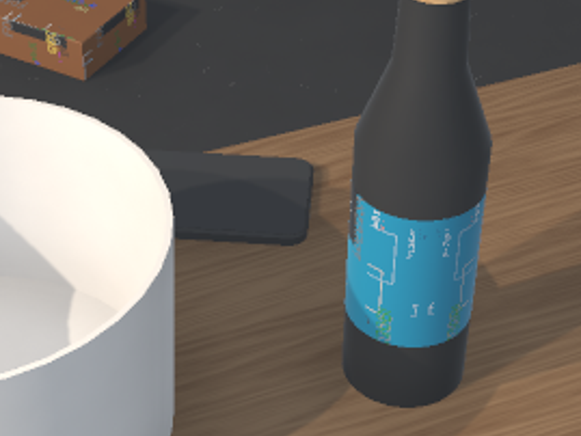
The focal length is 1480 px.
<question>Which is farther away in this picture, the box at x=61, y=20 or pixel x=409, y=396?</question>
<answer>box at x=61, y=20</answer>
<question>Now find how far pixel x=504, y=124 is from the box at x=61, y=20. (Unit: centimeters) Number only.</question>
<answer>28.4</answer>
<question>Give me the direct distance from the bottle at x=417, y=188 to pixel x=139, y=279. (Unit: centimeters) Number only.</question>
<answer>16.4</answer>
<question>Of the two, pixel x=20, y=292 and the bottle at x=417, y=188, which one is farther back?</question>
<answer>pixel x=20, y=292</answer>
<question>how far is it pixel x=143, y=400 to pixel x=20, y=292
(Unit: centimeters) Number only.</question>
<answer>15.5</answer>
